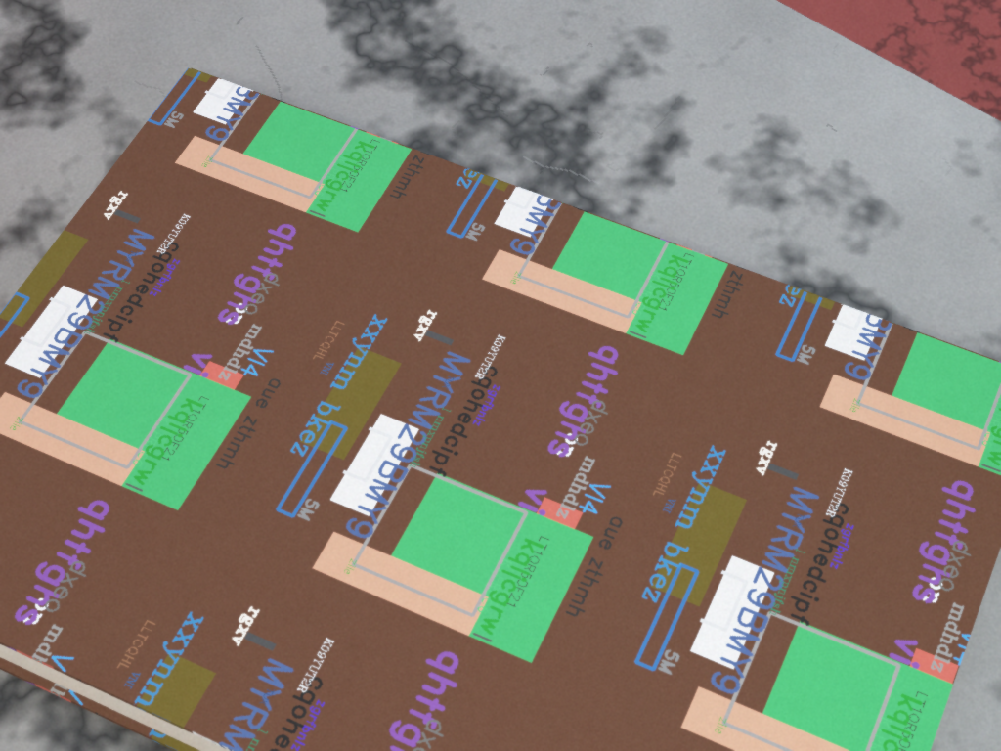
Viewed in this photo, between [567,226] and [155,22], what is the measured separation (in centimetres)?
10.7

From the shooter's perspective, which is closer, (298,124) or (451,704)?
(451,704)

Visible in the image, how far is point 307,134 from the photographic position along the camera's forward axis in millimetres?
326

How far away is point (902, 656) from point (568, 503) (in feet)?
0.19

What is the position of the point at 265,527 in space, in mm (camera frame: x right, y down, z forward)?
(-38, 24, 280)

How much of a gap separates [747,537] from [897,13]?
1.28 m

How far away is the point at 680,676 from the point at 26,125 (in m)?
0.17

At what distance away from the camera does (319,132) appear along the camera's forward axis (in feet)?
1.07

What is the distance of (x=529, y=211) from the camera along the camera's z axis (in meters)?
0.32

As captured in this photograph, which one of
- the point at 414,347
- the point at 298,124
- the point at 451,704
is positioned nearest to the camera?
the point at 451,704

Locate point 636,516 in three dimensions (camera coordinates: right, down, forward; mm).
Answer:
(22, 23, 281)

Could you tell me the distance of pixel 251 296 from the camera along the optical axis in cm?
30.5

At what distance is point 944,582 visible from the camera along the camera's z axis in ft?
0.90

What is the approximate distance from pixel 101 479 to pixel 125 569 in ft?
0.06

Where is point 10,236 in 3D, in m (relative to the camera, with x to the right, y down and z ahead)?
(-0.093, -0.026, 0.330)

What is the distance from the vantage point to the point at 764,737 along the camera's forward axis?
0.26m

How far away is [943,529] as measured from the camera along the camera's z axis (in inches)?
11.03

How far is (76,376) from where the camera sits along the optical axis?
0.971ft

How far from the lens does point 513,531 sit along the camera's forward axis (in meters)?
0.28

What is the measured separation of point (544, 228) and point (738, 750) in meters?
0.10

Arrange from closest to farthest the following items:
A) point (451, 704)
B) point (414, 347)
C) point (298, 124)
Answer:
point (451, 704) → point (414, 347) → point (298, 124)
